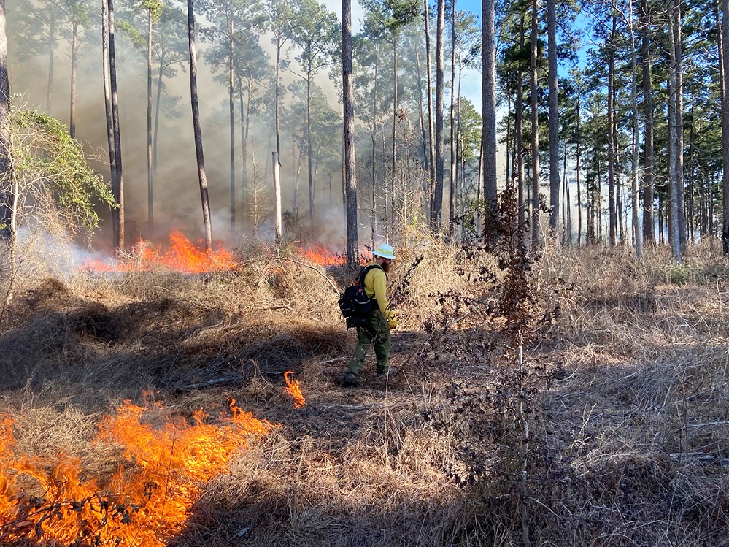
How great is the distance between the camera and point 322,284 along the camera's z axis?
9.15m

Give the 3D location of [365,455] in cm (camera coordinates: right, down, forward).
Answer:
(1, 161, 384)

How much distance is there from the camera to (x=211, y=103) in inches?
1656

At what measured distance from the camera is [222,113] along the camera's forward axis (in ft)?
139

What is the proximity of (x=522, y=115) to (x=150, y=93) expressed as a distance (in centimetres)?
2371

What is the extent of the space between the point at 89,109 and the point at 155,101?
7.39 meters

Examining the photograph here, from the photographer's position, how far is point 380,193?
3966 centimetres

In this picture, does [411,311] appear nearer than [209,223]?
Yes

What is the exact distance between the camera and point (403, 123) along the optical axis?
3550 centimetres

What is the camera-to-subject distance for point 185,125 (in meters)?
38.6

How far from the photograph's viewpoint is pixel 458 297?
2.98 m

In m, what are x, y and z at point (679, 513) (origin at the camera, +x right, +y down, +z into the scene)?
(2.13, 1.62, 2.94)

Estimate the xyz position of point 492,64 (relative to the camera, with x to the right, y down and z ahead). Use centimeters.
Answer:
(302, -494, 1025)

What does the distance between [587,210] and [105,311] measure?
29312mm

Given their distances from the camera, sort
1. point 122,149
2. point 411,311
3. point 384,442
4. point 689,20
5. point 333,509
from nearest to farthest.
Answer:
point 333,509
point 384,442
point 411,311
point 689,20
point 122,149

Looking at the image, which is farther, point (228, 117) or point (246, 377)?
point (228, 117)

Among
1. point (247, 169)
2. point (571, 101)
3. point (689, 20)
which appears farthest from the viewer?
point (247, 169)

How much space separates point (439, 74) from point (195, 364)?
46.1 feet

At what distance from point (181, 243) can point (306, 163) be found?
1255 inches

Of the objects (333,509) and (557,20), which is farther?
(557,20)

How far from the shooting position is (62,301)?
29.5 ft

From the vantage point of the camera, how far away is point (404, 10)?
1583cm

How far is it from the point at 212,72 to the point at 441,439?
40.2 metres
